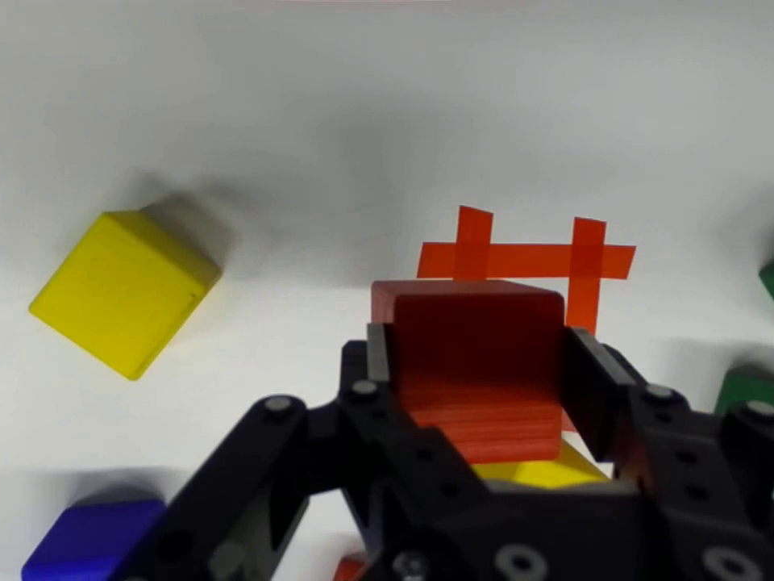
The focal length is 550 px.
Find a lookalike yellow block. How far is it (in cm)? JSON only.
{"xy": [121, 295], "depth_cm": 21.5}
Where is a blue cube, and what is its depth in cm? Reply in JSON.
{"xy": [96, 531], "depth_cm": 25.0}
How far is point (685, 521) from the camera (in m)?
0.077
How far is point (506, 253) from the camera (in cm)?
28.8
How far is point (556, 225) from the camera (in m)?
0.290
